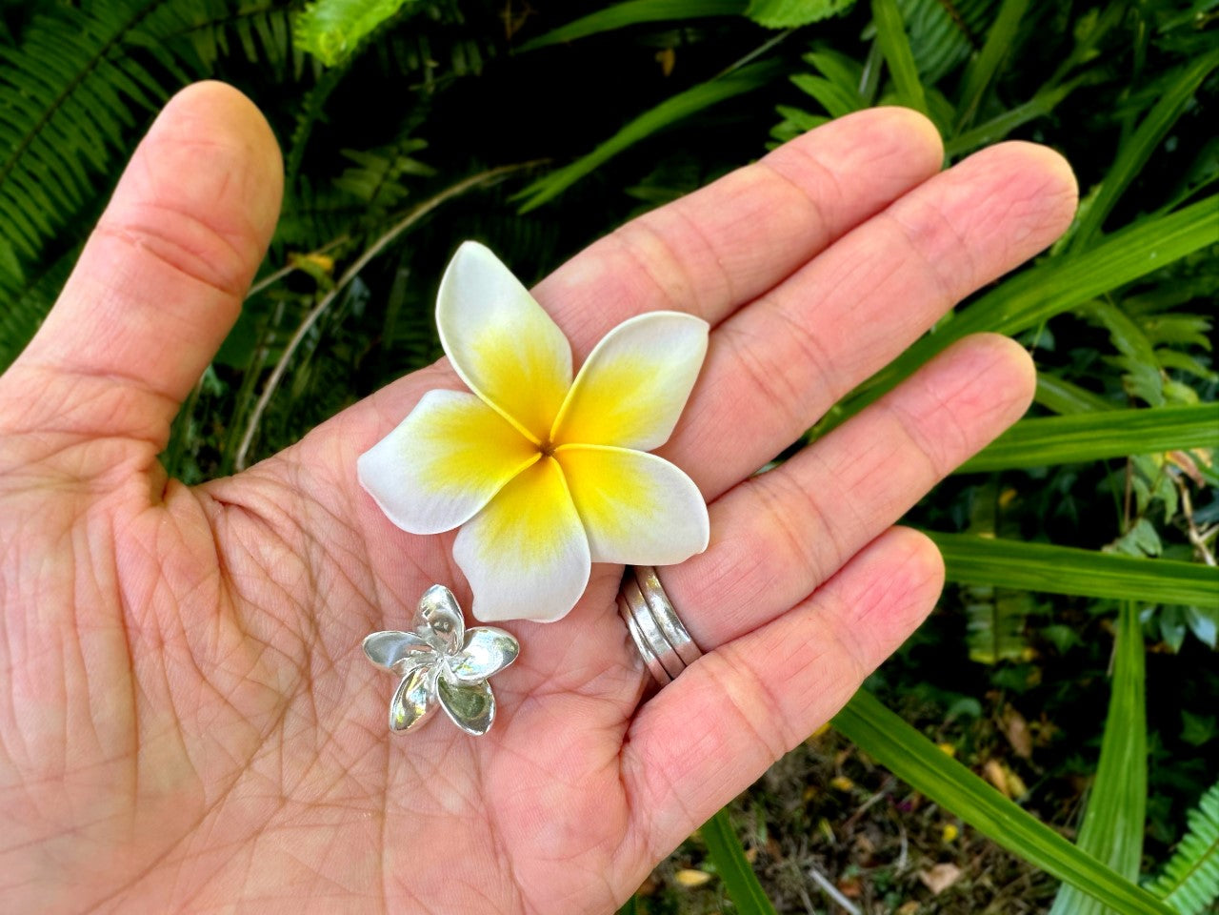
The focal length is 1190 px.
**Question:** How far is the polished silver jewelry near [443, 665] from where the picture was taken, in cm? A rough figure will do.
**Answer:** The polished silver jewelry near [443, 665] sits about 18 centimeters away.

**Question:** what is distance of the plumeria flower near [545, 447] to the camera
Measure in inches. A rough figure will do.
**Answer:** I'd say 8 inches.

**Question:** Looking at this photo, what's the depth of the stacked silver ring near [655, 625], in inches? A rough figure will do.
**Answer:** Somewhere near 8 inches.

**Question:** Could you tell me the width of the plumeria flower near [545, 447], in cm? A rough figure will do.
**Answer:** About 6 centimeters across.

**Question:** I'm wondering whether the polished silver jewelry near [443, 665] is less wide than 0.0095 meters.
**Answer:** nope

